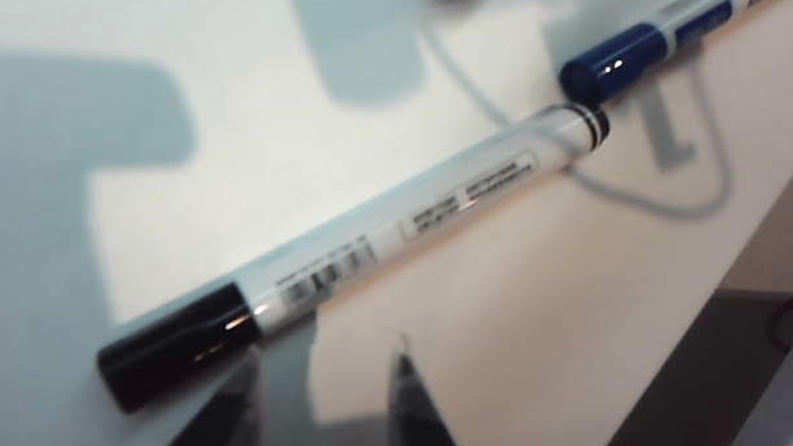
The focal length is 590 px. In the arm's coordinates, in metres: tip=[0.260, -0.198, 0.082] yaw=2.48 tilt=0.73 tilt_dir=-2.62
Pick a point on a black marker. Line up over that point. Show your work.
Black marker: pixel (348, 250)
Spot straight below the gripper: (282, 334)
Error right in the picture: about 0.014 m
Error up in the picture: about 0.019 m
Picture right, in the arm's axes = (cos(yaw), sin(yaw)) = (cos(2.48), sin(2.48)) = (-0.789, 0.614)
Picture up, in the arm's axes = (-sin(yaw), cos(yaw)) = (-0.614, -0.789)
Move = error right * picture right + error up * picture up = 0.014 * (-0.789, 0.614) + 0.019 * (-0.614, -0.789) = (-0.023, -0.006) m
New position = tip + move = (0.260, -0.198) + (-0.023, -0.006) = (0.237, -0.204) m
Length of the move = sqrt((-0.023)^2 + (-0.006)^2) = 0.024 m
Lined up already (within 0.02 m)? 0.024 >= 0.02, so no
